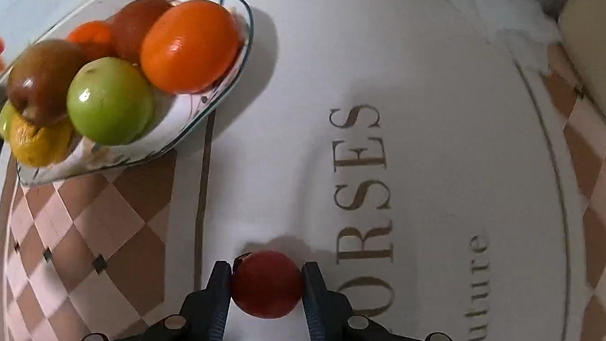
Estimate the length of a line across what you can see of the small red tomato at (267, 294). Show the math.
True size ≈ 3.1 cm
Opposite edges: (267, 250), (267, 319)
Size in the image = 319 − 250 = 69 px
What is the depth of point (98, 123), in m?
0.136
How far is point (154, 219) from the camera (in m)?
0.162
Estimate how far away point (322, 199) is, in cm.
13.7
